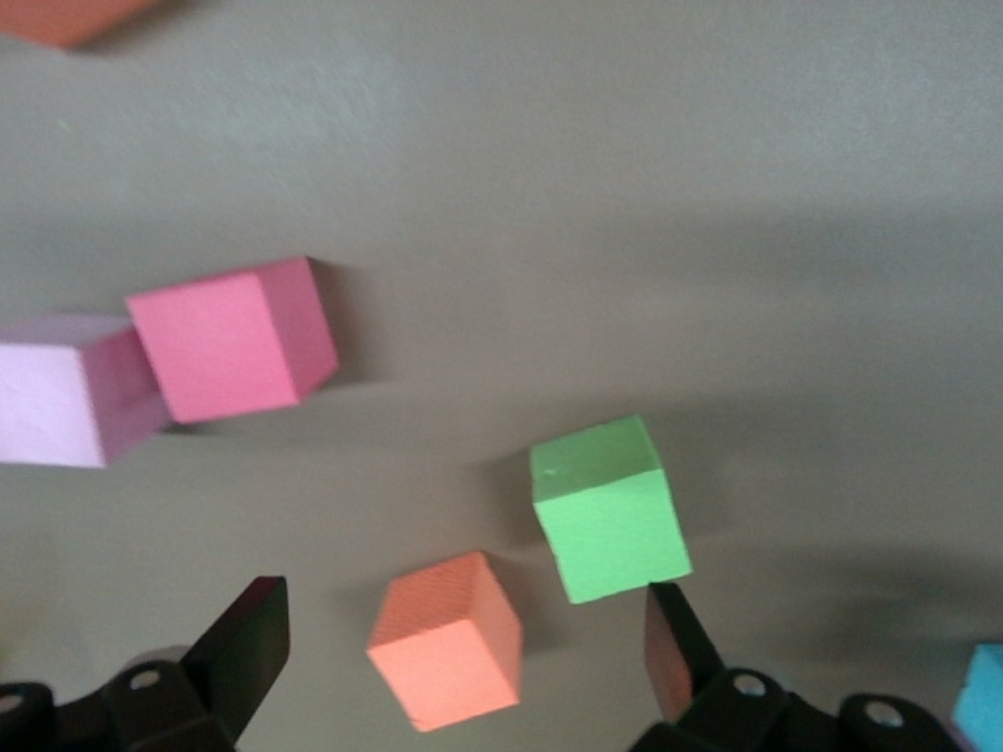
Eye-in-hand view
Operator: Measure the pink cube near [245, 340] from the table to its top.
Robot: I'd say 2.3 in.
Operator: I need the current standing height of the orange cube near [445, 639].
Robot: It stands 2.3 in high.
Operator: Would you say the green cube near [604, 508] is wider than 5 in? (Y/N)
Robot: N
